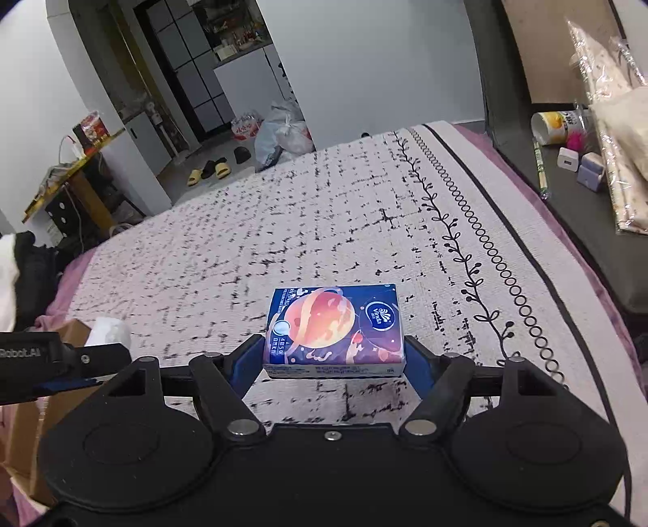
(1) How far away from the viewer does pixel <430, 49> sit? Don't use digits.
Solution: One hundred five centimetres
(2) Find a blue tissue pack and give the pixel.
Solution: <335, 324>
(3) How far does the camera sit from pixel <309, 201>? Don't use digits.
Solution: Forty-three centimetres
